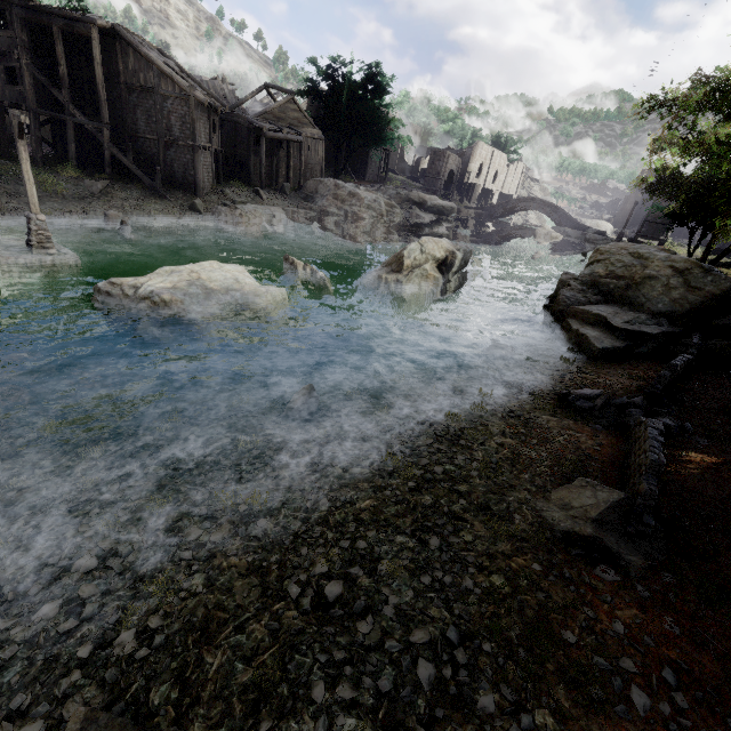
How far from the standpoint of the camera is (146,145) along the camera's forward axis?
87.9ft

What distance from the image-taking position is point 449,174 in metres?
60.9

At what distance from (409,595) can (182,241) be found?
23.5m

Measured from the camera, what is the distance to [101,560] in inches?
204

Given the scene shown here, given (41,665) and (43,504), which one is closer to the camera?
(41,665)

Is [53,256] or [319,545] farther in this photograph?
[53,256]

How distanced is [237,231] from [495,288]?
60.5 feet

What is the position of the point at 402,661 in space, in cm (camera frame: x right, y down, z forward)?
(40, 316, 389)

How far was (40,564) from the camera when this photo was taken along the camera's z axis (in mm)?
5105

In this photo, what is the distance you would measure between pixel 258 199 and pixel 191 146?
20.8ft

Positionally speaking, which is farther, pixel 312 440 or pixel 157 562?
pixel 312 440

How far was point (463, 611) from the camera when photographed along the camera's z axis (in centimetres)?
442

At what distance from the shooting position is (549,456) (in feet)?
24.5

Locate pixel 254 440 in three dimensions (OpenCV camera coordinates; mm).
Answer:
(-2429, 1632, 7973)

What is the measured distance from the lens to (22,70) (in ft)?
76.2

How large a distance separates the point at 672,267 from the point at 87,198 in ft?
106

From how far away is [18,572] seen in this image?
4988mm

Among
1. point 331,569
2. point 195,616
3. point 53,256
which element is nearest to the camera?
point 195,616

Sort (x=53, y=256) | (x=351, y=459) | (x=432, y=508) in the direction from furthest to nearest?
(x=53, y=256)
(x=351, y=459)
(x=432, y=508)

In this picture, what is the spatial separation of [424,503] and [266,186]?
1501 inches

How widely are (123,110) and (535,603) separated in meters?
35.5

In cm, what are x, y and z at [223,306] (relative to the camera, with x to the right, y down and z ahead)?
(-526, -218, 1353)

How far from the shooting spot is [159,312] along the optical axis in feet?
40.4
